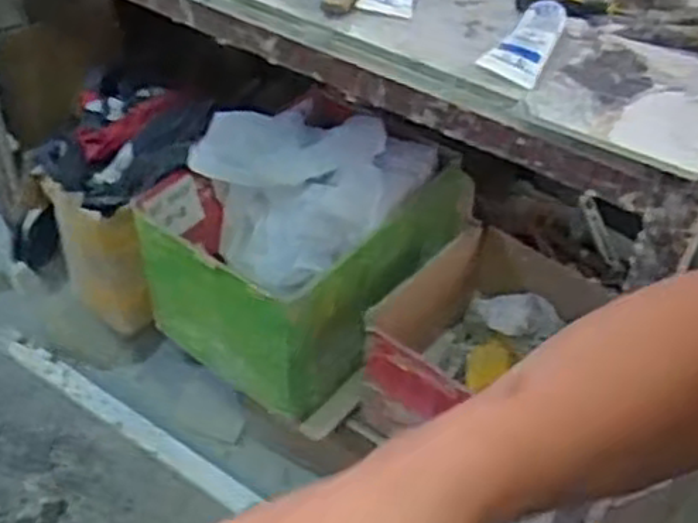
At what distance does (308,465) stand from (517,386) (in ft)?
4.774

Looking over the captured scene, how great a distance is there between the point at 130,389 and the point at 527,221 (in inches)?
34.57

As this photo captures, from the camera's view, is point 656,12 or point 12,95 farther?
point 12,95

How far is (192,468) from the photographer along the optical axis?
1776mm

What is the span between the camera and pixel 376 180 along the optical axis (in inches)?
54.95

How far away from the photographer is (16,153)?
1.757 m

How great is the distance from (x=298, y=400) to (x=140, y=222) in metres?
0.373

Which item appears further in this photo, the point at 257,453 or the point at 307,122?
the point at 257,453

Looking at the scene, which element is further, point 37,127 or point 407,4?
point 37,127

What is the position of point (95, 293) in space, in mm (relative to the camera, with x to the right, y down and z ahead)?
(-440, 55, 1562)

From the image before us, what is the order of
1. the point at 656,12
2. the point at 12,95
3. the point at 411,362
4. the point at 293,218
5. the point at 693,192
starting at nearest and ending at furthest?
the point at 693,192 → the point at 656,12 → the point at 411,362 → the point at 293,218 → the point at 12,95

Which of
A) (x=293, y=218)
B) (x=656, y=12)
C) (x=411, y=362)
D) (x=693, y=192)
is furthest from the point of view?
(x=293, y=218)

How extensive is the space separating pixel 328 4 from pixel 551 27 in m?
0.243

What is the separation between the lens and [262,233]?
4.832 feet

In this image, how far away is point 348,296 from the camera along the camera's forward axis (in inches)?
51.72

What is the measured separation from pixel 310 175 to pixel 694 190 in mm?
702

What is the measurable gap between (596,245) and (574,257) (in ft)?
0.150

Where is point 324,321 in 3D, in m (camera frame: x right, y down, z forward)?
(-0.036, 0.086, 1.307)

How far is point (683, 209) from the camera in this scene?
805mm

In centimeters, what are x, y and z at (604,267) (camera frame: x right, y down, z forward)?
(45.7, 1.1, 163.1)

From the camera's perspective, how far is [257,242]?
58.57 inches

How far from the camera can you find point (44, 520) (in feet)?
5.533

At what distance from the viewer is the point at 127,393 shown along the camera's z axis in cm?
187.6
